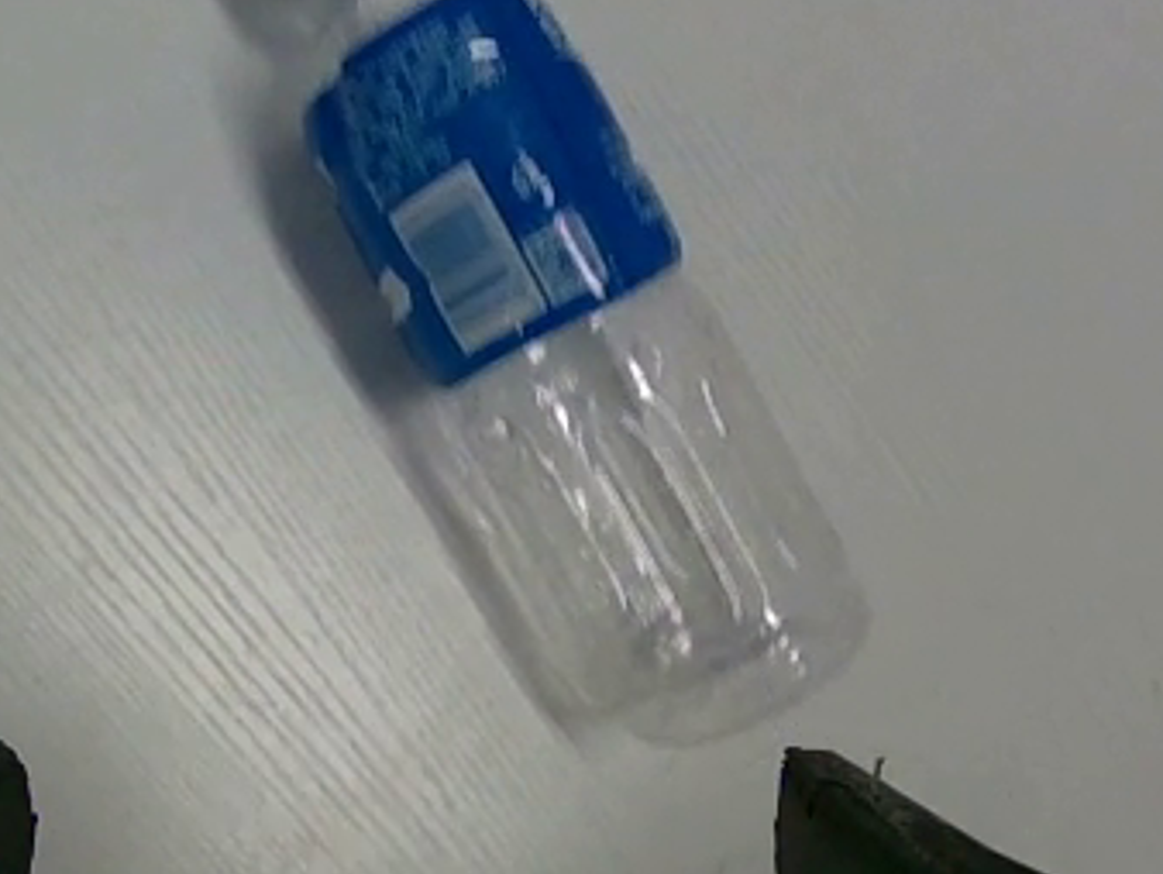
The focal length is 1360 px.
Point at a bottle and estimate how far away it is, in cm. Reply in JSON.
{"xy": [672, 597], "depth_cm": 34.7}
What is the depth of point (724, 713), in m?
0.355
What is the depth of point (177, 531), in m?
0.303
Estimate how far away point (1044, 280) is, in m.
0.399
